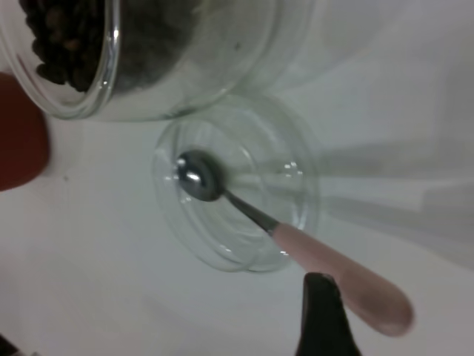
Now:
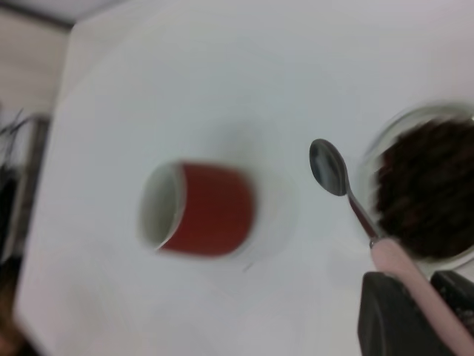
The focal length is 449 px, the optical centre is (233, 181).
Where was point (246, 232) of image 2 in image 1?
[50, 145]
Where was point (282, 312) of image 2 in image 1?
[110, 222]
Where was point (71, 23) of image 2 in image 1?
out of view
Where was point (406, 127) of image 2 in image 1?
out of view
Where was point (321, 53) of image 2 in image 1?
out of view
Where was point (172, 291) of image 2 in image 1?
[28, 237]
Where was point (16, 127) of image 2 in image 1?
out of view
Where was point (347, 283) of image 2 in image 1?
[145, 164]
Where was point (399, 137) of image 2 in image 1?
out of view
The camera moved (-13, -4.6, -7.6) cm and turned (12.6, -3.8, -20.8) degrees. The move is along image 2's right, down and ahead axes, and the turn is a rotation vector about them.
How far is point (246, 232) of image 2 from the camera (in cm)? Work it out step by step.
Match in image 1: (50, 145)
Lens distortion: small
With the camera's turn undone = (50, 145) rotated by (-12.6, 3.8, 20.8) degrees = (91, 186)
Shift in x = 91 − 246 = -155 px
Pixels from centre = 91 − 233 = -142 px
Depth = (focal length × move right − pixels from centre × move ahead) ÷ shift = (449 × (-13) − (-142) × (-7.6)) ÷ (-155) = (-5837 − 1079.2) ÷ (-155) = -6916.2 ÷ (-155) = 44.6 cm
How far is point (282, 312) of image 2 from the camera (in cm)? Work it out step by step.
Match in image 1: (110, 222)
Lens distortion: small
With the camera's turn undone = (110, 222) rotated by (-12.6, 3.8, 20.8) degrees = (113, 279)
Shift in x = 113 − 282 = -169 px
Pixels from centre = 113 − 233 = -120 px
Depth = (focal length × move right − pixels from centre × move ahead) ÷ shift = (449 × (-13) − (-120) × (-7.6)) ÷ (-169) = (-5837 − 912) ÷ (-169) = -6749 ÷ (-169) = 39.9 cm
